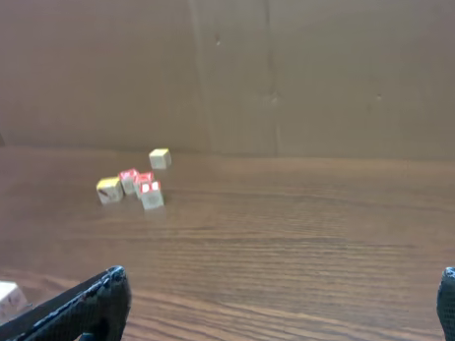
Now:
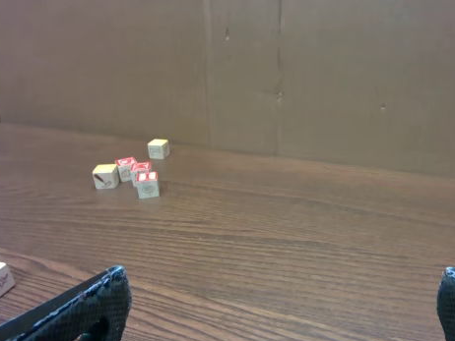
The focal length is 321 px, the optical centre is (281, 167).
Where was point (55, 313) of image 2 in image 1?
on the gripper
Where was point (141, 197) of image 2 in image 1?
[146, 207]
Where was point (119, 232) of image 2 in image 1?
[127, 244]
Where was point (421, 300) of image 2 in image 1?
[431, 287]
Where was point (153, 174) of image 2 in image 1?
[155, 184]
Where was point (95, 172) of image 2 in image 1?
[98, 187]
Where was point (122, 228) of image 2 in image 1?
[130, 240]
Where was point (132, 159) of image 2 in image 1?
[134, 171]
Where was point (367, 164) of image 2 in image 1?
[369, 156]
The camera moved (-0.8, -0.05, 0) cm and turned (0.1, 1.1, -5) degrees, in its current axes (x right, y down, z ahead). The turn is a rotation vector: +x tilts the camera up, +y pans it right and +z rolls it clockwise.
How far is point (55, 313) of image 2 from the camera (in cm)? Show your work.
Same point in image 1: it moves with the camera, so can't triangulate
Depth by eye ≈ 6.5 cm
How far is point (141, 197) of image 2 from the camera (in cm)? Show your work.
Same point in image 1: (146, 207)
Lens distortion: small
Corrected for the turn = (146, 207) rotated by (-0.1, -1.1, 5) degrees = (136, 196)
Disparity in x = 136 - 141 = -5 px, too small to triangulate
Depth by eye ≈ 49.3 cm
